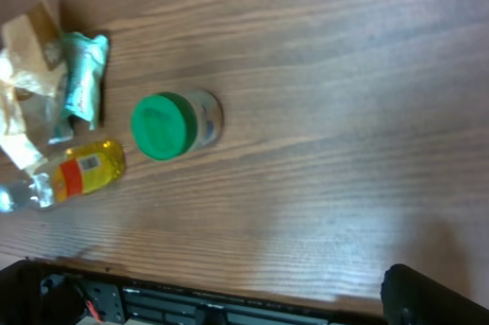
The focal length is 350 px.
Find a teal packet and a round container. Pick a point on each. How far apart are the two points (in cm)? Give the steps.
Teal packet: pixel (85, 50), depth ≈ 42.7 cm
Round container: pixel (176, 120), depth ≈ 32.2 cm
Difference in the image plane ≈ 16.1 cm
Depth difference = 42.7 − 32.2 = 10.5 cm
Straight-line distance = √(difference in the image plane² + depth difference²) = √(16.1² + 10.5²) = 19.2 cm
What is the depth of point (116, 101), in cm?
45.7
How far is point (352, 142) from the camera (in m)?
0.336
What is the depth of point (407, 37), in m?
0.296
